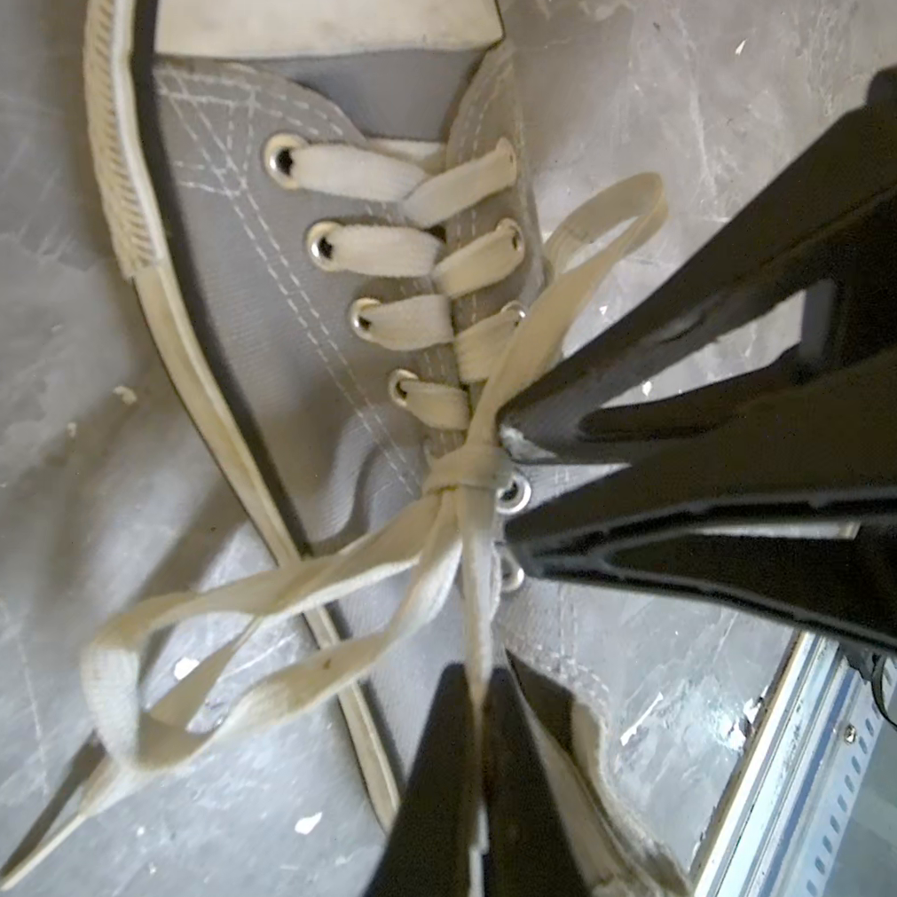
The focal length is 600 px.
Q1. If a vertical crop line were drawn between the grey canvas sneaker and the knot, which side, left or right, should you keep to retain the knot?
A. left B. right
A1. B. right

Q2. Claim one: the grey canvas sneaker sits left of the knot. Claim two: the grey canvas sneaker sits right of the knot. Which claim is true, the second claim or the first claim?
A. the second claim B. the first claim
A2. B. the first claim

